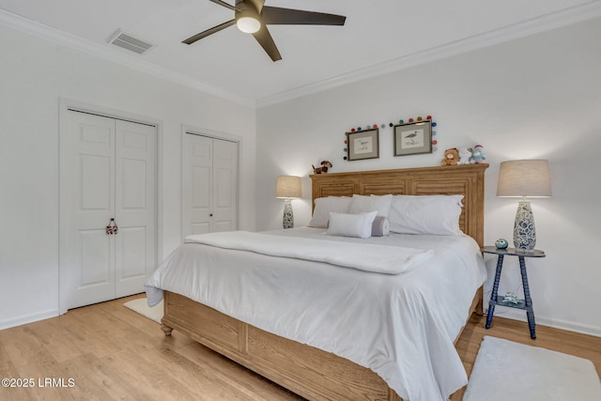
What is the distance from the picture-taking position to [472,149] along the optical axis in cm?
288

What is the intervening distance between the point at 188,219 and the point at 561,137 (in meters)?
4.03

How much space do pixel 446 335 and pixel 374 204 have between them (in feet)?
6.01

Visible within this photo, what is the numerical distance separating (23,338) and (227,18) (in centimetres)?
308

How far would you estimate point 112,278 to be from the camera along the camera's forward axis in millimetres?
3215

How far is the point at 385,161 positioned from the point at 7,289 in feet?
12.7

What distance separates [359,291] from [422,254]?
46cm

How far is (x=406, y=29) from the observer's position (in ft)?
8.81

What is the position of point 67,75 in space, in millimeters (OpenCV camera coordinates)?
(-2268, -1214, 2848)

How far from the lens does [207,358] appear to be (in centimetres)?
201

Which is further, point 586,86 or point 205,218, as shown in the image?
point 205,218

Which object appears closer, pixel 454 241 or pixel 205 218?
pixel 454 241

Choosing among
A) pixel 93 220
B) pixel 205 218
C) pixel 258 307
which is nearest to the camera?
pixel 258 307

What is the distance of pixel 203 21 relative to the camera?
2.56 m

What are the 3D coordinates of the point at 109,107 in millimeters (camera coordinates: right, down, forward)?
(-2037, -991, 3123)

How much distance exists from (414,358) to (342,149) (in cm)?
298

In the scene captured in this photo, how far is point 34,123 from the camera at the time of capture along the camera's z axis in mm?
2646

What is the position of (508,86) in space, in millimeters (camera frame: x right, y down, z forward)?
(1928, -1053, 2715)

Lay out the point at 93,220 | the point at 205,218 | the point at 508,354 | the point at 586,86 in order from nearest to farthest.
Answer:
1. the point at 508,354
2. the point at 586,86
3. the point at 93,220
4. the point at 205,218

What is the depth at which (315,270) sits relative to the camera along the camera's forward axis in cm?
148

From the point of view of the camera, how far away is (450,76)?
3023 millimetres

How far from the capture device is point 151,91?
348cm

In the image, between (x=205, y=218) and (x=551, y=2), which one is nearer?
(x=551, y=2)
